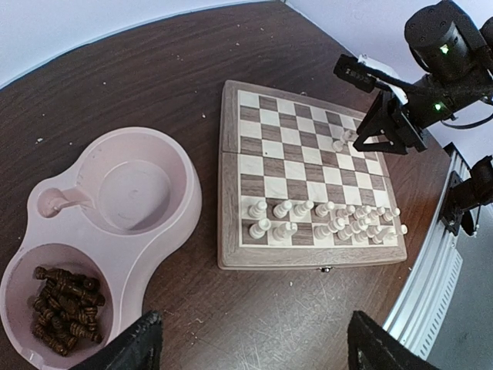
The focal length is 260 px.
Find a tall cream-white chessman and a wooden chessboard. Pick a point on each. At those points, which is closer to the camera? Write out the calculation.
Tall cream-white chessman: pixel (257, 230), depth ≈ 29.1 cm
Wooden chessboard: pixel (278, 157), depth ≈ 34.9 cm
Depths: 29.1 < 34.9
Closer: tall cream-white chessman
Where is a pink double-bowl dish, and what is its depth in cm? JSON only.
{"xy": [74, 223], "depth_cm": 21.2}
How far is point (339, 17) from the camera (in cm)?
63.2
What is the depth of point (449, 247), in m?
0.427
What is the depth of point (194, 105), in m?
0.377
